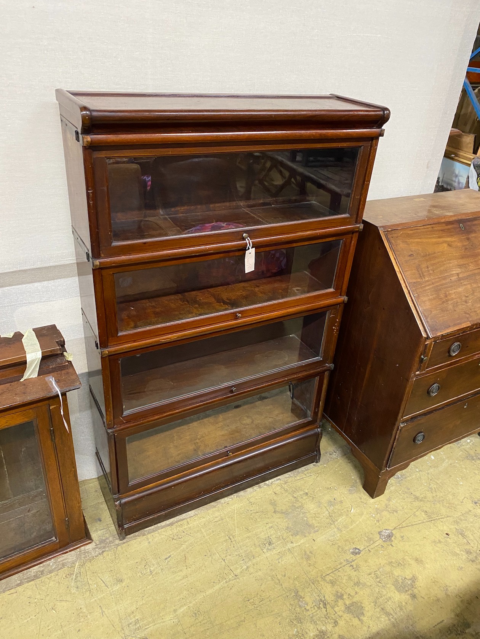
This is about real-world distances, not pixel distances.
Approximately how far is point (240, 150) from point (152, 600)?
131cm

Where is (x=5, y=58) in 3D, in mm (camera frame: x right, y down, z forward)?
(-544, -609, 1076)

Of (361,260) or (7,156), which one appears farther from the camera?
(361,260)

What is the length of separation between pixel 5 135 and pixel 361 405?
1.41m

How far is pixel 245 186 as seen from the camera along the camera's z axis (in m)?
1.30

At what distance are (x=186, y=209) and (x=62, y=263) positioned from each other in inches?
16.4

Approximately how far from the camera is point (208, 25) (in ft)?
4.14

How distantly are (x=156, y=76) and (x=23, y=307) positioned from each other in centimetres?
76

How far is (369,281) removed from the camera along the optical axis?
60.9 inches

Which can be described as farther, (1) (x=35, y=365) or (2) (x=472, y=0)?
(2) (x=472, y=0)

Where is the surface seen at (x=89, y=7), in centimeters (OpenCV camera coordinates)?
(-36, -75, 111)

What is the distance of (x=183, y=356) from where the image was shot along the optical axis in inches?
61.7

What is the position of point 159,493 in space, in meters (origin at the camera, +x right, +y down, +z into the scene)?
(-0.27, 0.58, 1.55)

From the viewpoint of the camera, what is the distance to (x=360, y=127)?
4.09 feet

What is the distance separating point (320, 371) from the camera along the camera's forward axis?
167 centimetres

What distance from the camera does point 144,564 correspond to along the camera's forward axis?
1487 millimetres

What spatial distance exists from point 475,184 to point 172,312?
1631 mm

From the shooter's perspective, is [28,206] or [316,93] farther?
[316,93]

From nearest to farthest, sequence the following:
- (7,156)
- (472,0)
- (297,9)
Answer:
(7,156) < (297,9) < (472,0)

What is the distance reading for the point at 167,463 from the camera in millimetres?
1576

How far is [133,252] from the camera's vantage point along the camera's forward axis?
3.57 feet

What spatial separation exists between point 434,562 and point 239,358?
3.12 feet

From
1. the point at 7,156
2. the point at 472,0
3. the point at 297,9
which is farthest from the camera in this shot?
the point at 472,0
